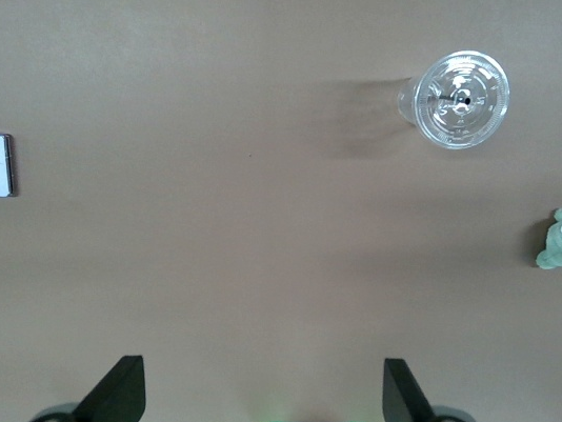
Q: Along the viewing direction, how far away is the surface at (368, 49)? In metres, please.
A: roughly 0.538 metres
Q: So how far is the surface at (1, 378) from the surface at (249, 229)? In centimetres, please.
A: roughly 48.9 centimetres
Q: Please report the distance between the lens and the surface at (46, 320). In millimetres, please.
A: roughly 647 millimetres
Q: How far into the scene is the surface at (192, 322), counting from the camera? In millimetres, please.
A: roughly 647 millimetres
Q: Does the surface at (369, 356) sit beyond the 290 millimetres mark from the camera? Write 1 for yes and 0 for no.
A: 1
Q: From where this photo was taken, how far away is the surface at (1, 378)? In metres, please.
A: roughly 0.676 metres
